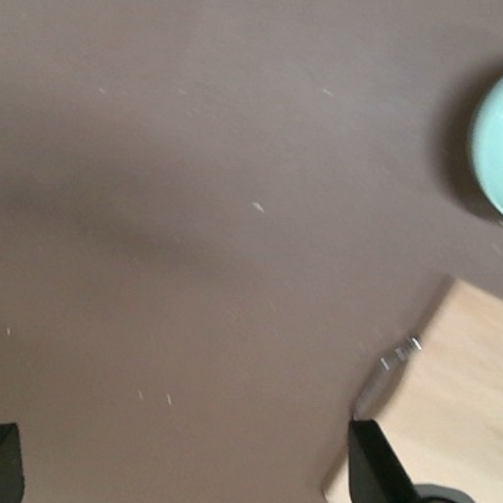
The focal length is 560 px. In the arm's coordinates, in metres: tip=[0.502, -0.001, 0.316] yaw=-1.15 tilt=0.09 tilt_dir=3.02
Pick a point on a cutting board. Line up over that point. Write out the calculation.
Cutting board: at (496, 416)
Spot straight below the gripper: (222, 229)
Gap right in the picture ≈ 0.237 m
Gap up in the picture ≈ -0.168 m
Picture right, in the arm's axes = (cos(yaw), sin(yaw)) = (cos(-1.15), sin(-1.15)) = (0.408, -0.913)
Picture up, in the arm's axes = (-sin(yaw), cos(yaw)) = (0.913, 0.408)
Move = gap right × picture right + gap up × picture up = 0.237 × (0.408, -0.913) + (-0.168) × (0.913, 0.408) = (-0.057, -0.285) m
Goal = tip + move = (0.502, -0.001) + (-0.057, -0.285) = (0.445, -0.286) m
Length of the move = √((-0.057)² + (-0.285)²) = 0.291 m
Lined up before moving (within 0.02 m)? 0.291 ≥ 0.02, so no
